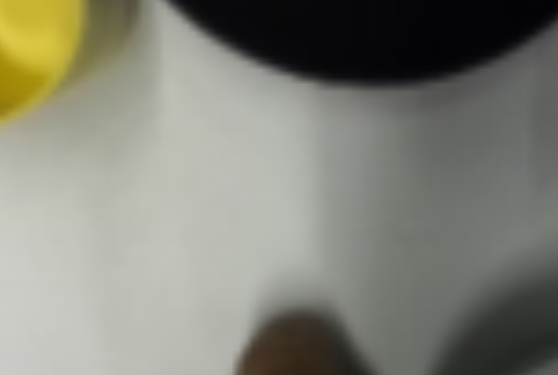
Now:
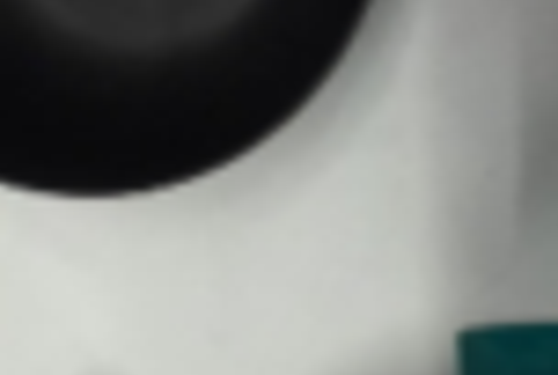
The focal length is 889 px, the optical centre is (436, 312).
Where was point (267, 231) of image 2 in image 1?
[462, 140]
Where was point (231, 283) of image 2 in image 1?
[424, 188]
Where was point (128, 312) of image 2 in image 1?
[324, 215]
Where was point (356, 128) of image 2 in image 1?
[551, 47]
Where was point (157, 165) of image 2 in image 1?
[420, 63]
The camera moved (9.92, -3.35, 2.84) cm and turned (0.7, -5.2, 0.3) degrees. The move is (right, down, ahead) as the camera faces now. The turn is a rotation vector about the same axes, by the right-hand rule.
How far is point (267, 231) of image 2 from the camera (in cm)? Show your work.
Same point in image 1: (462, 140)
Lens distortion: small
With the camera's turn undone = (462, 140) rotated by (-0.7, 5.2, -0.3) degrees = (542, 150)
Parallax in x = 542 - 267 = 275 px
Pixels from centre = 542 - 436 = 106 px
Depth = (focal length · move right - pixels from centre · move ahead) / parallax = (889 · 9.92 - 106 · 2.84) / 275 = (8818.88 - 301.04) / 275 = 8517.84 / 275 = 31.0 cm
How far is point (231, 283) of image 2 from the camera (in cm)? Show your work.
Same point in image 1: (424, 188)
Lens distortion: small
With the camera's turn undone = (424, 188) rotated by (-0.7, 5.2, -0.3) degrees = (504, 199)
Parallax in x = 504 - 231 = 273 px
Pixels from centre = 504 - 436 = 68 px
Depth = (focal length · move right - pixels from centre · move ahead) / parallax = (889 · 9.92 - 68 · 2.84) / 273 = (8818.88 - 193.12) / 273 = 8625.76 / 273 = 31.6 cm
